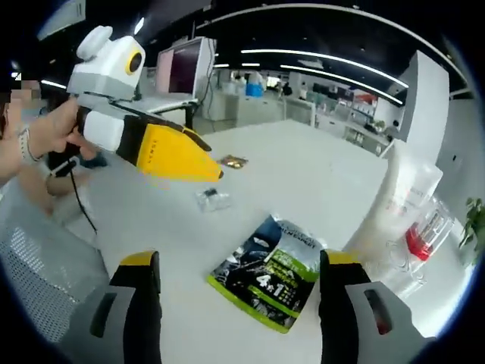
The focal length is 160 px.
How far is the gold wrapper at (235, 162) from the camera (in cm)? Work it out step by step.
Actual size ≈ 6.8 cm
Endpoints: (220, 158), (245, 165)
Size in pixels = √((245 - 220)² + (165 - 158)²) = 26 px
Depth = focal length · actual size / size in pixels = 160 · 6.8 / 26 = 41.8 cm
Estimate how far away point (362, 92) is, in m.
3.046
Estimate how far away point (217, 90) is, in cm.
319.5
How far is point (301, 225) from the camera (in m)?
0.253
